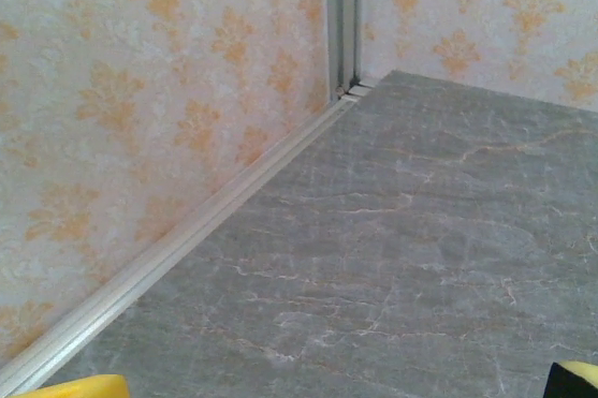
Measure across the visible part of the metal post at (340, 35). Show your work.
Physical size ≈ 4.3 cm
Endpoints: (327, 35), (359, 35)
Apparent size = 359 - 327 = 32 px
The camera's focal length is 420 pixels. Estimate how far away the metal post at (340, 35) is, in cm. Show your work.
Distance = focal length × physical size / apparent size = 420 × 4.3 / 32 = 56.4 cm
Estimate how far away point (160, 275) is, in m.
0.312
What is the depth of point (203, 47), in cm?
37.7
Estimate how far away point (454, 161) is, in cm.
40.6
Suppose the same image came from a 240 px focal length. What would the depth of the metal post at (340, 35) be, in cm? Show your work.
Distance = focal length × physical size / apparent size = 240 × 4.3 / 32 = 32.2 cm
